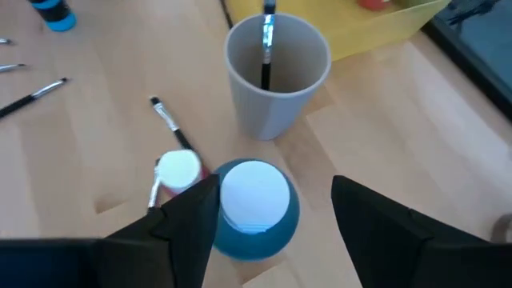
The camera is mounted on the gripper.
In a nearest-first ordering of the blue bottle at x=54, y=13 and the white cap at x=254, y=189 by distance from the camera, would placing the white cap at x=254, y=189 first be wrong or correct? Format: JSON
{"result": "correct"}

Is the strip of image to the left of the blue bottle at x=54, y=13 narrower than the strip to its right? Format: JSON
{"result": "yes"}

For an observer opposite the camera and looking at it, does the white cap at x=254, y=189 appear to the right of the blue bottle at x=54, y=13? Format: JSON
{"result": "no"}

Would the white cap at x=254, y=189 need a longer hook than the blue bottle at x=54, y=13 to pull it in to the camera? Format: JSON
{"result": "no"}

